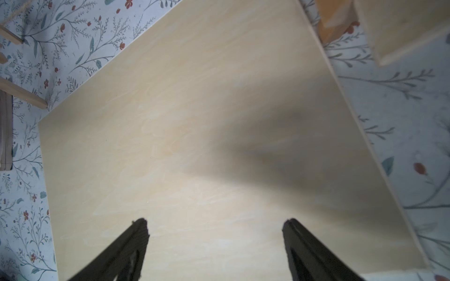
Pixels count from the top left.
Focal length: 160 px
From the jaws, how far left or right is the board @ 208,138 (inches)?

0.4 inches to the left

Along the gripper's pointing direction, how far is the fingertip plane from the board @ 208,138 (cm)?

8.9 centimetres

